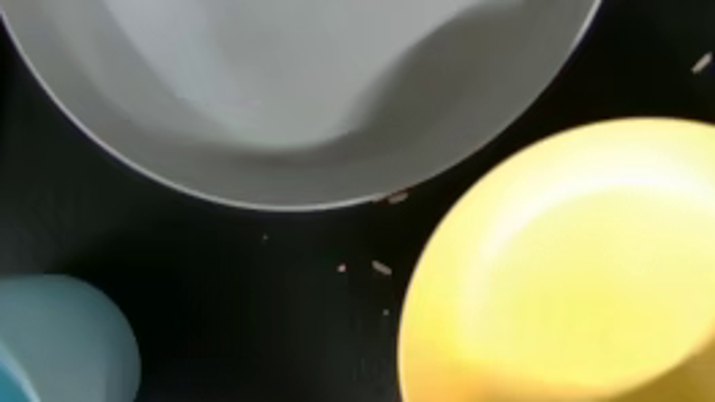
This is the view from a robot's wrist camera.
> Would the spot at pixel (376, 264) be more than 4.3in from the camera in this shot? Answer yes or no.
yes
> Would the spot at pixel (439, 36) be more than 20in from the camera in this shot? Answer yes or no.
no
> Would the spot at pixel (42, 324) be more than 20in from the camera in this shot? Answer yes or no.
no
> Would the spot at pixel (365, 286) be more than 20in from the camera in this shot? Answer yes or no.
no
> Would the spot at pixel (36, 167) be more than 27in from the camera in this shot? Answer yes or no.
no
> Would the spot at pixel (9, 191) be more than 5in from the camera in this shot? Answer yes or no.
yes
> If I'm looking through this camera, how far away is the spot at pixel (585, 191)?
roughly 9.4in
